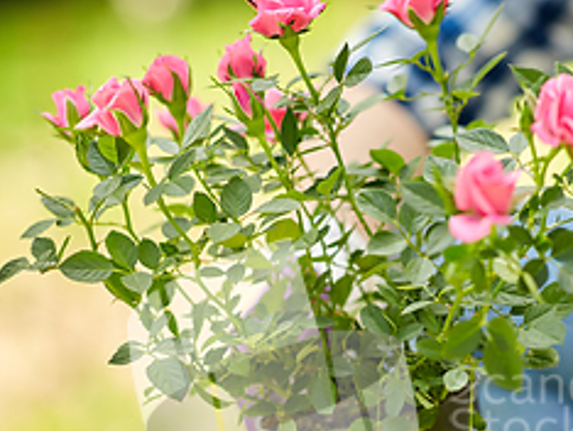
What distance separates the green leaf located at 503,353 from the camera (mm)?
Roughly 725 millimetres
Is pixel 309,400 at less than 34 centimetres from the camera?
No
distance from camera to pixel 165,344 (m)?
Roughly 0.768 metres
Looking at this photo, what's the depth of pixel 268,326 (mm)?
Roughly 780 millimetres
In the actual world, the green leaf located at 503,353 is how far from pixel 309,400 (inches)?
Roughly 5.2 inches
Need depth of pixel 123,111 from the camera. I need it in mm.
Roughly 736 millimetres
